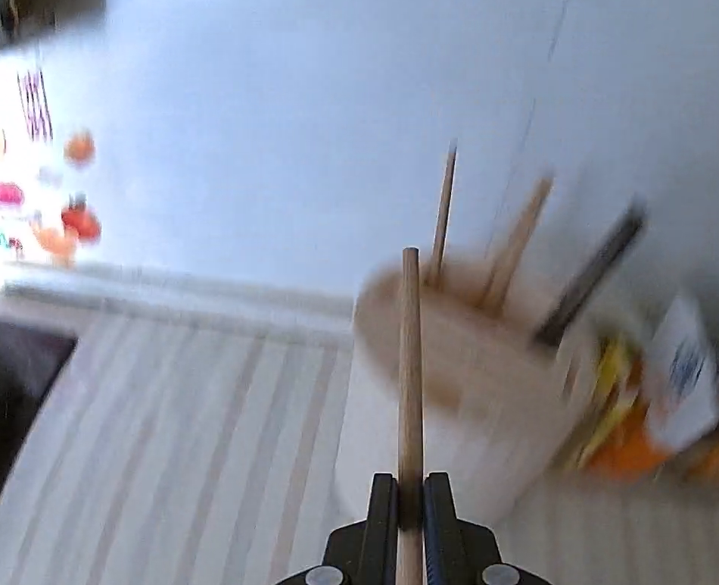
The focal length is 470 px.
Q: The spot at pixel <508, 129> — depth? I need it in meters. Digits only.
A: 0.325
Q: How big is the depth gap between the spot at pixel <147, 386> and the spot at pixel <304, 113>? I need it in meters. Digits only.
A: 0.088
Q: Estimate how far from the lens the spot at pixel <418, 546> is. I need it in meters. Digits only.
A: 0.107
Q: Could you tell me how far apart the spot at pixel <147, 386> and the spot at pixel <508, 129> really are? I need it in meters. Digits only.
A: 0.406
